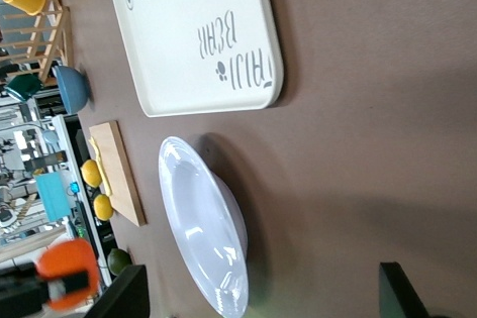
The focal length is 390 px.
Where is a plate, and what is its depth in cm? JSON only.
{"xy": [203, 213], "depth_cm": 49.7}
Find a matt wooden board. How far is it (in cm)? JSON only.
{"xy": [124, 200], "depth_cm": 91.9}
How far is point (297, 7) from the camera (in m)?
0.264
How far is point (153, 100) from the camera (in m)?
0.565
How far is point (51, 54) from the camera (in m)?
1.064
